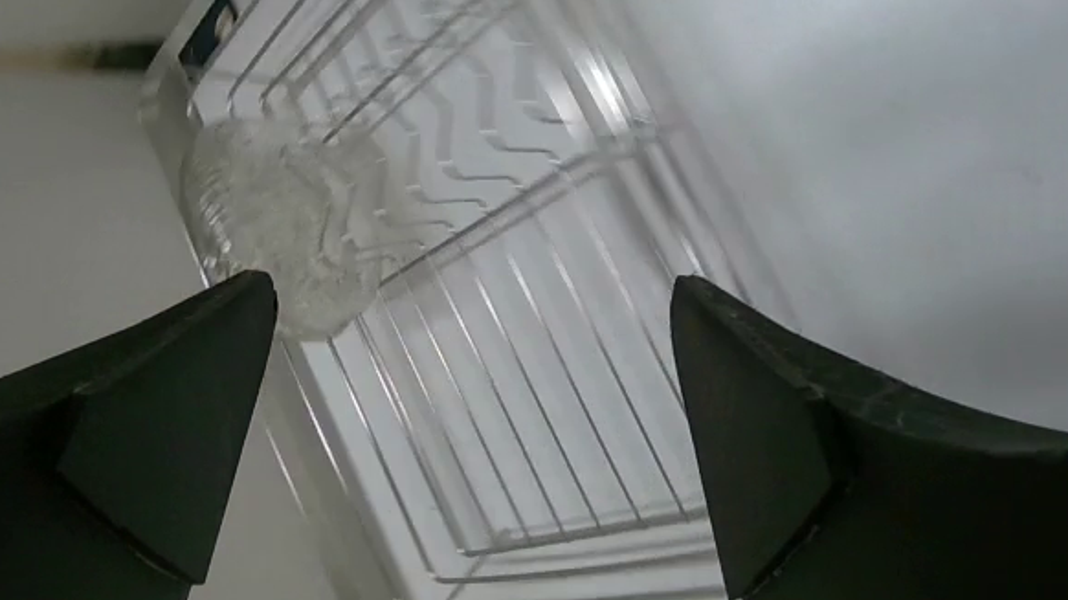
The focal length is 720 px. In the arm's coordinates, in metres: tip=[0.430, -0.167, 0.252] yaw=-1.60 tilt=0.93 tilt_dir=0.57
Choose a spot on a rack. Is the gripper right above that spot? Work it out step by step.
Rack: pixel (545, 349)
Going straight down, the gripper lands at: (790, 179)
Offset right in the picture ~ -0.140 m
Offset up in the picture ~ -0.116 m
Picture right, in the arm's axes = (cos(yaw), sin(yaw)) = (cos(-1.60), sin(-1.60)) = (-0.029, -1.000)
Picture up, in the arm's axes = (-sin(yaw), cos(yaw)) = (1.000, -0.029)
Move = offset right * picture right + offset up * picture up = -0.140 * (-0.029, -1.000) + (-0.116) * (1.000, -0.029) = (-0.112, 0.143) m
New position = tip + move = (0.430, -0.167) + (-0.112, 0.143) = (0.318, -0.024) m
Distance to move = sqrt((-0.112)**2 + 0.143**2) = 0.182 m
Lined up (within 0.02 m)? 0.182 >= 0.02, so no
